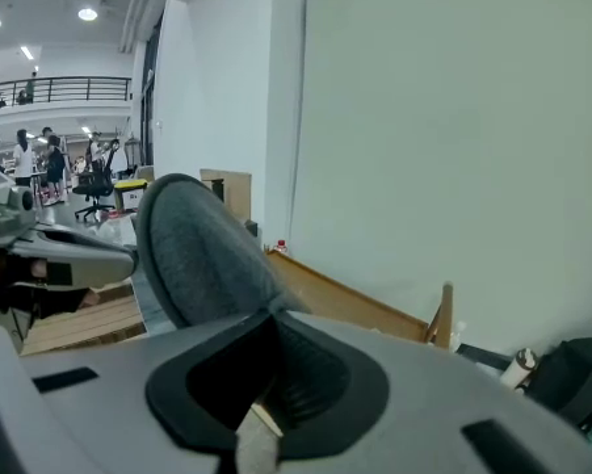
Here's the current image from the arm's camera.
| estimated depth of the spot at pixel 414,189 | 613 millimeters |
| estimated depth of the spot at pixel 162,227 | 105 millimeters |
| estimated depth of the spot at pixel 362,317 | 564 millimeters |
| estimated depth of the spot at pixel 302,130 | 817 millimeters |
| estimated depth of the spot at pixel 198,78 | 1040 millimeters |
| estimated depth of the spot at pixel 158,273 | 103 millimeters |
